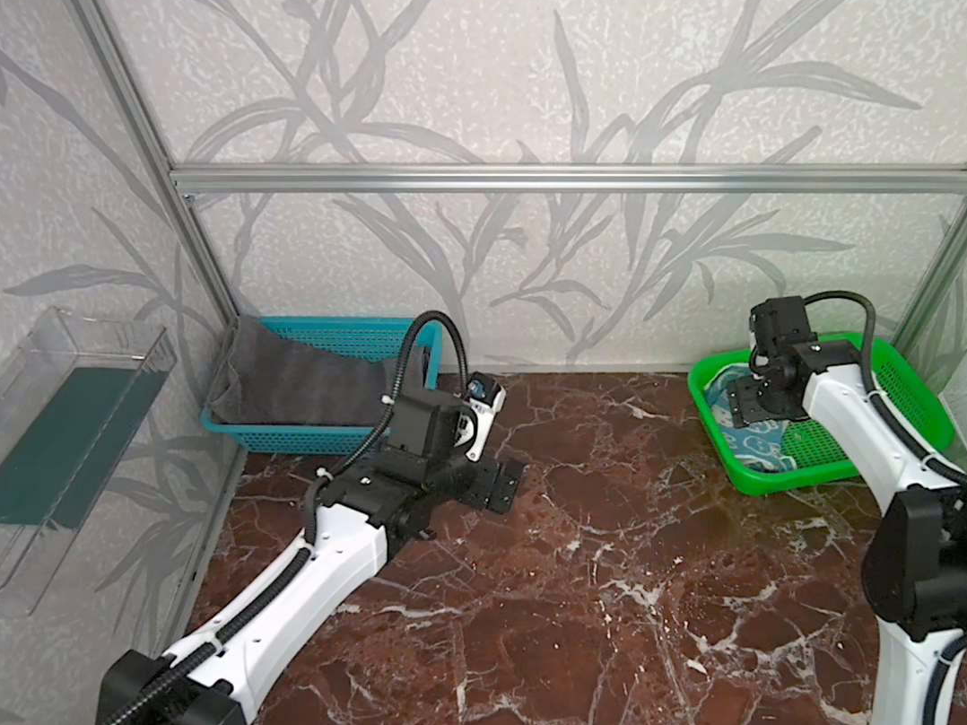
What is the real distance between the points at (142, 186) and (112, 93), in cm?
11.9
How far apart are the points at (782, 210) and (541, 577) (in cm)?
68.3
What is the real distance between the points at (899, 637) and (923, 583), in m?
0.061
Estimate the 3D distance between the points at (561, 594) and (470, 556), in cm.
14.8
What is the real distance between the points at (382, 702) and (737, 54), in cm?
96.2
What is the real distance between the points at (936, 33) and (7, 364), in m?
1.161
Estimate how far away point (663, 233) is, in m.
1.067
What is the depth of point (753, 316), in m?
0.822
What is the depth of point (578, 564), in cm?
98.8
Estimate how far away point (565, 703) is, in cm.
85.5
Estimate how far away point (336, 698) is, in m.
0.860
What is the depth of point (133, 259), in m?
0.915
